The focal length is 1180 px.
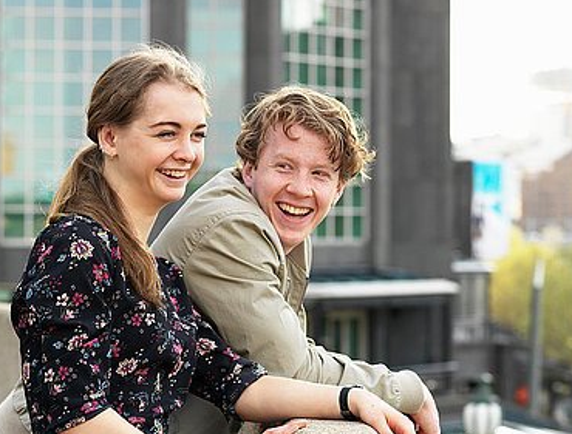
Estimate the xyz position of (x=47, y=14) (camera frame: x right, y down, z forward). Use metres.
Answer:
(-7.10, -6.03, 35.38)

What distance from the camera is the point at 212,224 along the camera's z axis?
3.34m

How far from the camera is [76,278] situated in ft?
9.04

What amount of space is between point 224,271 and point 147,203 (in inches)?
12.8

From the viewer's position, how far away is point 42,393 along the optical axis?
2771mm

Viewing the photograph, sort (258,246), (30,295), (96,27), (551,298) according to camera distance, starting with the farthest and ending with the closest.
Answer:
1. (551,298)
2. (96,27)
3. (258,246)
4. (30,295)

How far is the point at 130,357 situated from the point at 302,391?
1.89 feet

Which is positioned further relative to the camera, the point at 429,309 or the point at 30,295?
the point at 429,309

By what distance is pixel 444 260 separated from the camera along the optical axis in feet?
135

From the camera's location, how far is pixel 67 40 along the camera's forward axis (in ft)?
116

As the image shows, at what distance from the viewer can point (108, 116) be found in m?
3.06

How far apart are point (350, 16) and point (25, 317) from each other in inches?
1447

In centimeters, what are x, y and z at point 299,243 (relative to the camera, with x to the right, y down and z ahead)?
(4, 8, 369)

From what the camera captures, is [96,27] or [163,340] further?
[96,27]

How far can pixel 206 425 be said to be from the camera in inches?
137

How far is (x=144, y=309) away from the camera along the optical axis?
2921 millimetres

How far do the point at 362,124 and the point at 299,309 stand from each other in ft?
2.23

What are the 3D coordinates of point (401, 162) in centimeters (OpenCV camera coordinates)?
(396, -186, 4050)

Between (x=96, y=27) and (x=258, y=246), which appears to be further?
(x=96, y=27)

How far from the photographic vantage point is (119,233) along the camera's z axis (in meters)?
2.90

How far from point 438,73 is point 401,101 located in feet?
5.27

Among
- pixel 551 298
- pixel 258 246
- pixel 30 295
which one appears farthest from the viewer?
pixel 551 298

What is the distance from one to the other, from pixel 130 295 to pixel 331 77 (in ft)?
118
